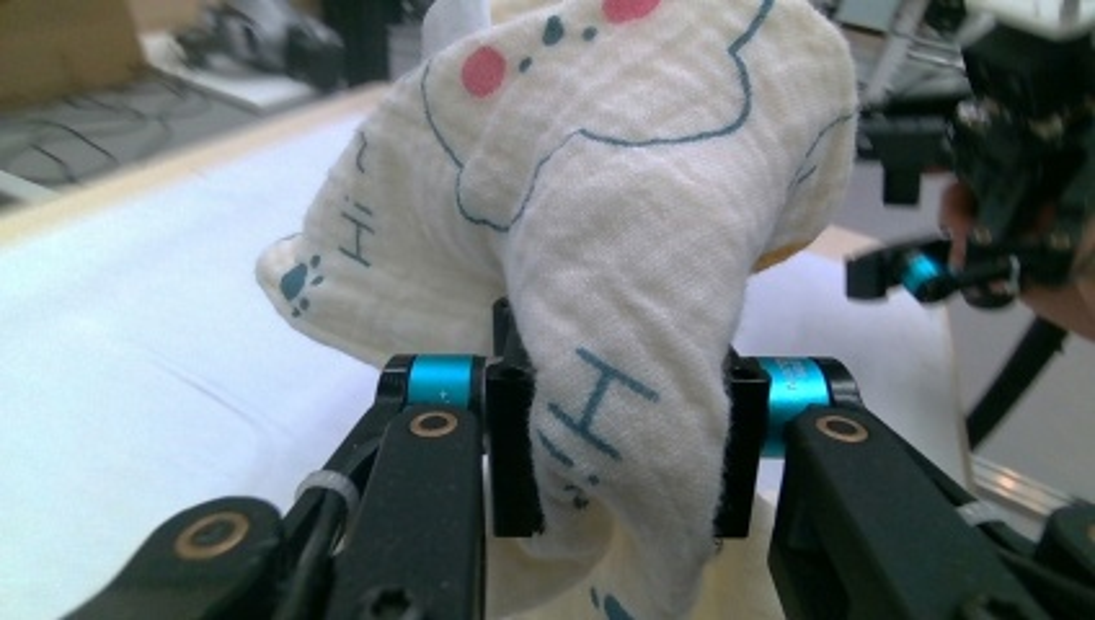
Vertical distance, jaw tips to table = 0.13 metres
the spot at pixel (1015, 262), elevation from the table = 0.11 metres
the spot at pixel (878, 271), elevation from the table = 0.09 metres
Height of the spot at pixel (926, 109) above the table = 0.14 metres
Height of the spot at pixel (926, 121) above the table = 0.14 metres
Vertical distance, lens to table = 0.21 metres
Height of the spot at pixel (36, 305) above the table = 0.00 metres
